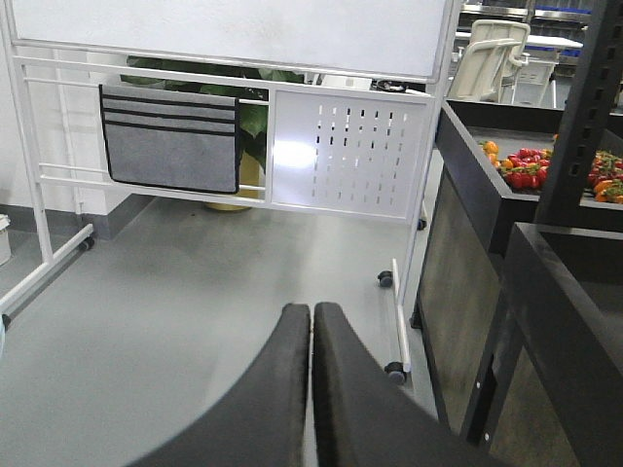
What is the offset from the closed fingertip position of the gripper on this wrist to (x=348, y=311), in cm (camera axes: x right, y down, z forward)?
(13.8, 29.9, 158.1)

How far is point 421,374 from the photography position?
1.430m

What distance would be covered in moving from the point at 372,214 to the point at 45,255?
112.8cm

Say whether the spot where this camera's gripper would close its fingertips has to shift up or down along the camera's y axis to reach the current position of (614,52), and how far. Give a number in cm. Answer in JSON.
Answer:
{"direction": "up", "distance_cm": 23.8}

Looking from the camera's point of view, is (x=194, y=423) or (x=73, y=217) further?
(x=73, y=217)

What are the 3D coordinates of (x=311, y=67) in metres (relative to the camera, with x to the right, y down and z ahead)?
(0.009, -0.410, 1.304)

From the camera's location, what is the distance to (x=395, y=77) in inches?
50.85

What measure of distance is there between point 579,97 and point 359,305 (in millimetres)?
1221

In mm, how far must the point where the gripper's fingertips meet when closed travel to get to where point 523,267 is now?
602

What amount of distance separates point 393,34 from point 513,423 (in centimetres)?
94.9

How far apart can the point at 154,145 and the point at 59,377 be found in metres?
0.702

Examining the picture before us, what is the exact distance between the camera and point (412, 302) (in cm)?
176.4

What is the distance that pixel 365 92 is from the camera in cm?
131.9

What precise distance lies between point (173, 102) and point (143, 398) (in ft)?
2.685

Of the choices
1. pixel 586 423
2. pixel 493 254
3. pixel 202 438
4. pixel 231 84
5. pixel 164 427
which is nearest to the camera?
pixel 202 438

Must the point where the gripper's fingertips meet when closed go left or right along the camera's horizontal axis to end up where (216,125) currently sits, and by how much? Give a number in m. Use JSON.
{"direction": "left", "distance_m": 0.265}

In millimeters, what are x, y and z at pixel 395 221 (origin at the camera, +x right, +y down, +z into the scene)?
(266, 7, 1473)

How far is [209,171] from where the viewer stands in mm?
1460

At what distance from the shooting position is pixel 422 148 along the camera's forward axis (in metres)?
1.358

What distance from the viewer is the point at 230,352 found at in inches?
58.05

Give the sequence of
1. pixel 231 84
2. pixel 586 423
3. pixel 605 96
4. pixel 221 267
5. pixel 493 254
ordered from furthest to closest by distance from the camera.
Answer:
pixel 221 267 → pixel 231 84 → pixel 493 254 → pixel 605 96 → pixel 586 423

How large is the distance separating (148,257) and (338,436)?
1.986 meters

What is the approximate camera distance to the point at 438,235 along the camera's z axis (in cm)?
138.6

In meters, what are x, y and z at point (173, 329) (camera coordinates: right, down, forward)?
(-0.434, 0.356, 1.557)

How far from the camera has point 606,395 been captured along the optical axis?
0.441 meters

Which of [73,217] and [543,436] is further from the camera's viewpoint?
[73,217]

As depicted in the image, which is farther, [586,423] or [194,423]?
[586,423]
